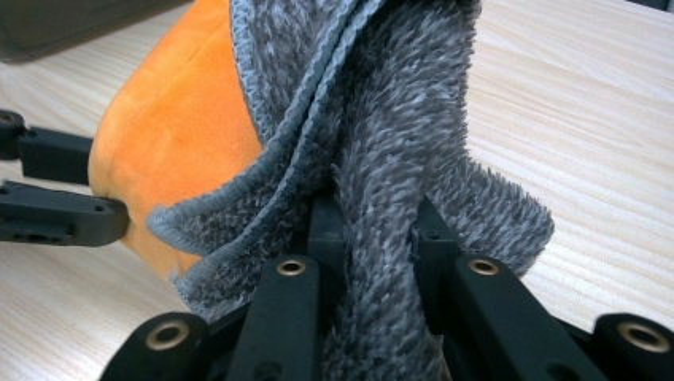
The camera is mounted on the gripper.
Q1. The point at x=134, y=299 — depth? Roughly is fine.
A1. The camera is 18 centimeters from the point at x=134, y=299.

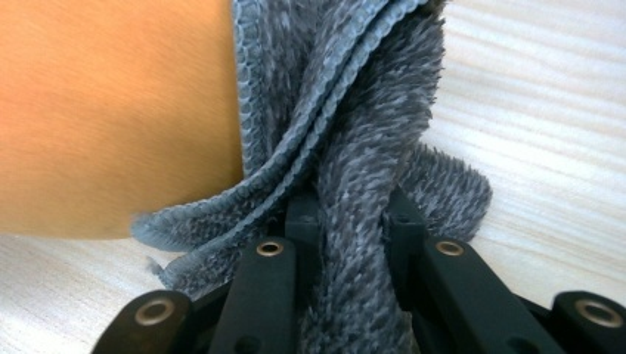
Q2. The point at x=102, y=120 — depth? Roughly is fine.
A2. The camera is 9 centimeters from the point at x=102, y=120.

